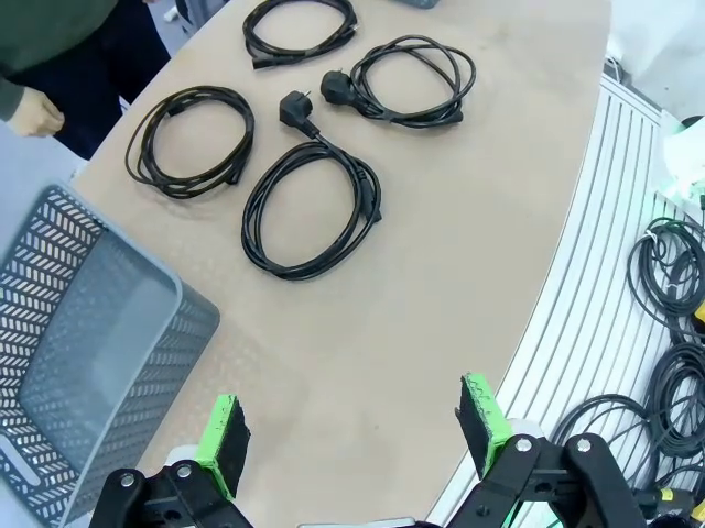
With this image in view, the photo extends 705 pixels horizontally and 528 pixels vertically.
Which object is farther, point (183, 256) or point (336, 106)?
point (336, 106)

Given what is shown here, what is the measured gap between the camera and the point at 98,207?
17.57 inches

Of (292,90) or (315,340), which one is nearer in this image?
(315,340)

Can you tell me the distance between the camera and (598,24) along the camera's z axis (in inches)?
20.94

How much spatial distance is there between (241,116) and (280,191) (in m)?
0.13

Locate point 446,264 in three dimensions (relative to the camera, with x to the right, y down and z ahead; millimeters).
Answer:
(103, -4, 428)

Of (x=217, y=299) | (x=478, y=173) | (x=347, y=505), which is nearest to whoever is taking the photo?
(x=347, y=505)

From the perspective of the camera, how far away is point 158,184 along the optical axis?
0.42 meters

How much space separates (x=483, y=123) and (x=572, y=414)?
0.45 meters

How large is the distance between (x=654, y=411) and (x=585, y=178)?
426 mm

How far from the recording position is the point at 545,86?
49.0 cm

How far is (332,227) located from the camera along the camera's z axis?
0.44m

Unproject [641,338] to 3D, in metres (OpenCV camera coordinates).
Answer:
(0.496, 0.120, 0.549)

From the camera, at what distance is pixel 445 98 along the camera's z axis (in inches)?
18.90

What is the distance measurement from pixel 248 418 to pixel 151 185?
306 millimetres

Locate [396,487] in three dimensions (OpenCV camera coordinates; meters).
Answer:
(0.046, 0.230, 0.372)

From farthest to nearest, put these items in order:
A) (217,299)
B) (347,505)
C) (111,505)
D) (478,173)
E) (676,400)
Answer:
(676,400)
(478,173)
(217,299)
(347,505)
(111,505)

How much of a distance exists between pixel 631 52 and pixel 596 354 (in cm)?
128.6

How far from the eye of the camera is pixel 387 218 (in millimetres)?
440

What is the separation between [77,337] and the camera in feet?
1.32

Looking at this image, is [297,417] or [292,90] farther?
[292,90]

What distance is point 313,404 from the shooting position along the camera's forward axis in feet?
1.29

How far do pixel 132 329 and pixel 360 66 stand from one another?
17.10 inches
